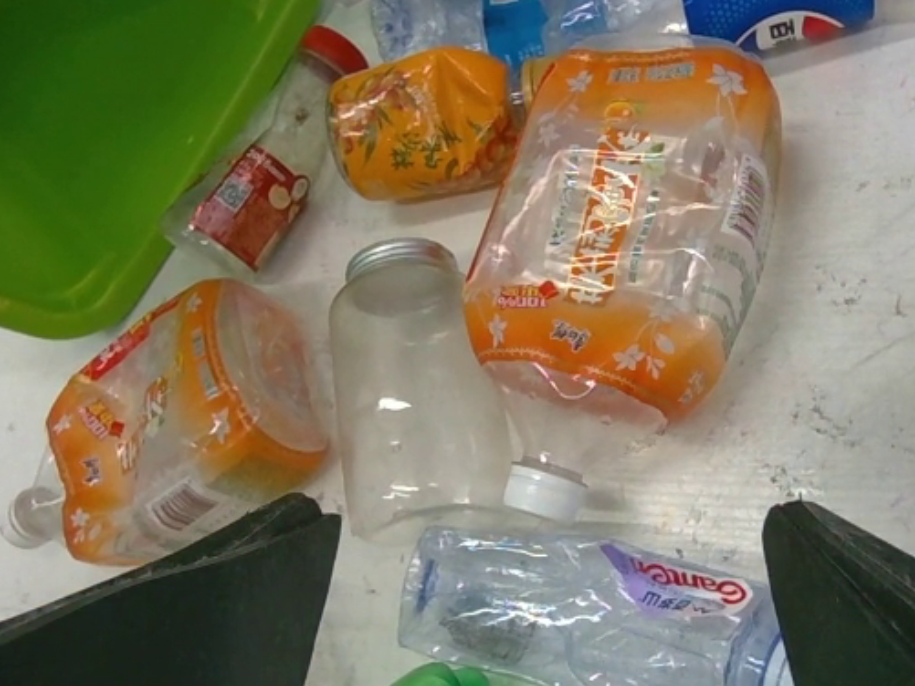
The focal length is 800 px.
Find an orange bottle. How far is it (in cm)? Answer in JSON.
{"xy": [614, 278], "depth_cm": 30.4}
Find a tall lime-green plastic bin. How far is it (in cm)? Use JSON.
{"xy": [22, 104], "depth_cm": 59.1}
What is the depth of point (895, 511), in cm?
29.9
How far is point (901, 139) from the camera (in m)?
0.335
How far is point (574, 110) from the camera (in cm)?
32.1
